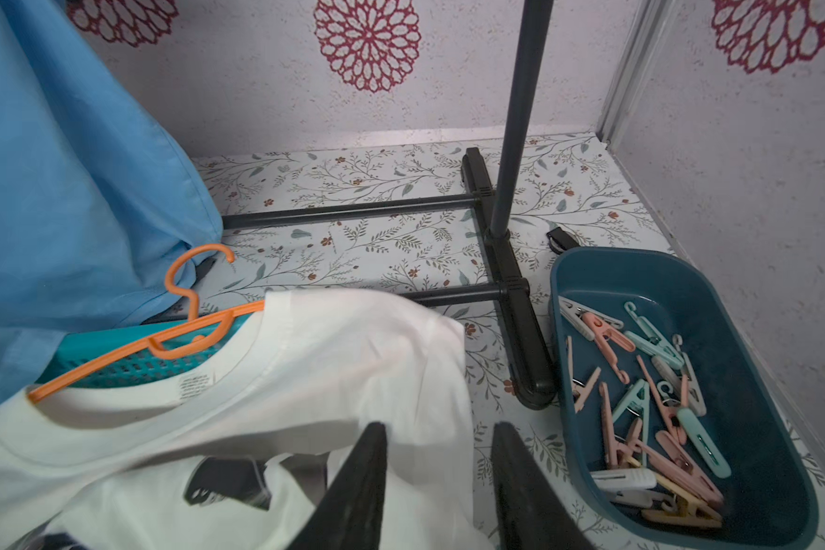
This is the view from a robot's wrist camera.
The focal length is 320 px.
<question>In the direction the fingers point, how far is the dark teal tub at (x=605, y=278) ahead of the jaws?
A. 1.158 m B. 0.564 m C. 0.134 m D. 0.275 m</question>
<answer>D</answer>
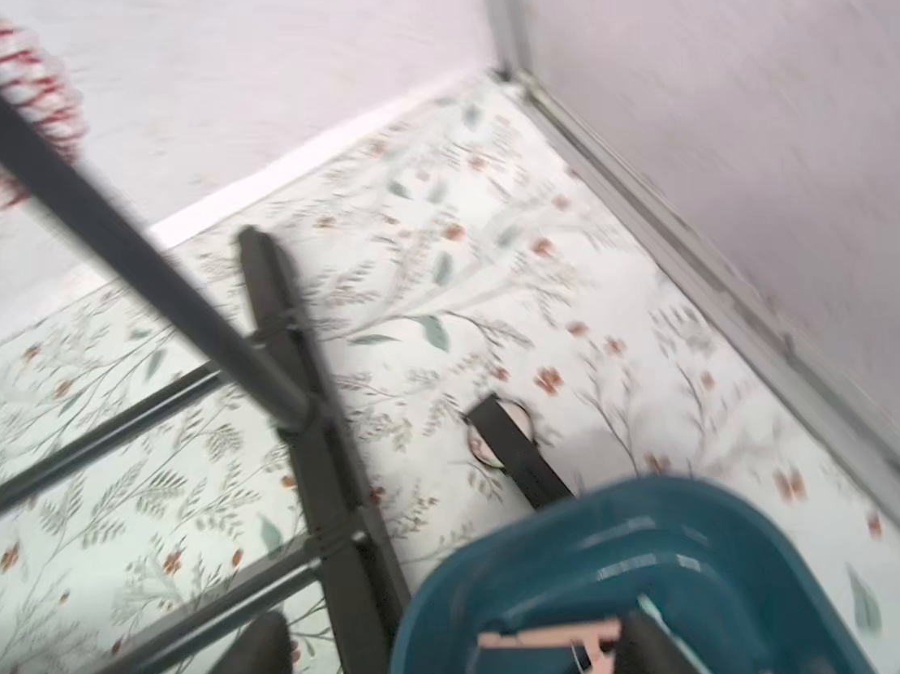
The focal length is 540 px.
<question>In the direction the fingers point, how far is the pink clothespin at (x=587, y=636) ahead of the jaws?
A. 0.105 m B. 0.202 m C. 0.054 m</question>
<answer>A</answer>
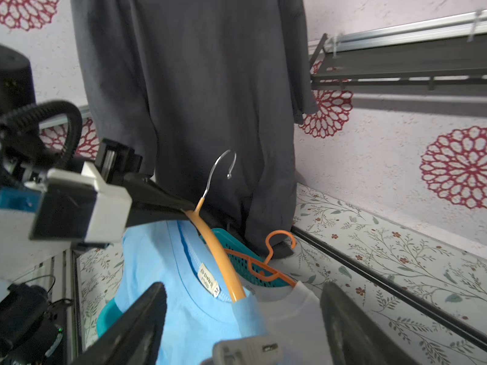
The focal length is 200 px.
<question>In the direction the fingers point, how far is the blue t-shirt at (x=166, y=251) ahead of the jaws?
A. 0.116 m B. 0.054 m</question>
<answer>A</answer>
